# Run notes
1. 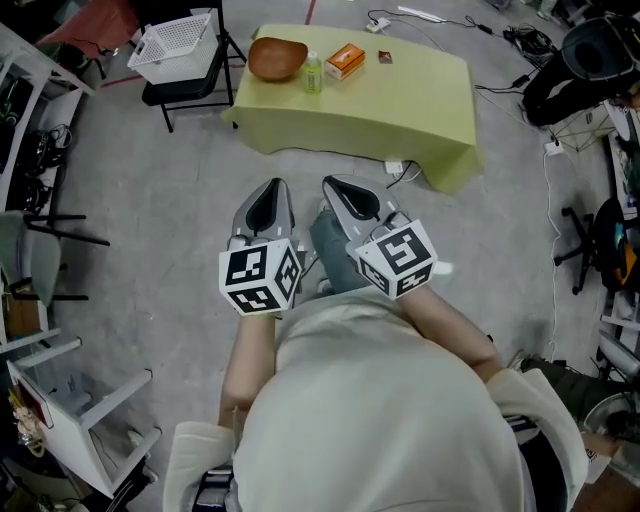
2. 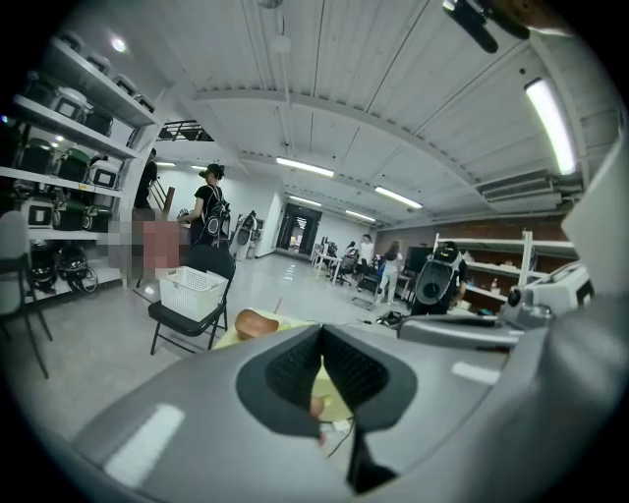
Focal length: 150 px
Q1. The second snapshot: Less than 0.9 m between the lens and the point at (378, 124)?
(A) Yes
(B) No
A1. B

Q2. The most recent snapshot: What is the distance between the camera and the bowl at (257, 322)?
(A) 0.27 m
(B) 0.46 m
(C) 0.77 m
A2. C

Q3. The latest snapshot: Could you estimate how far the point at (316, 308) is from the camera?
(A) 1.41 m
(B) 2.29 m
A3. B

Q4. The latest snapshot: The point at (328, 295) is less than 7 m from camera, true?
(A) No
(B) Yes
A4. B

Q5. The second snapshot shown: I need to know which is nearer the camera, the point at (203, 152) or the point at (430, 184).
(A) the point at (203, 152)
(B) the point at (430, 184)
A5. B

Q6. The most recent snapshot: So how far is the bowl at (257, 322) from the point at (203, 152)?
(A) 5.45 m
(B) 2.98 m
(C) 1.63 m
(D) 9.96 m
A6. A

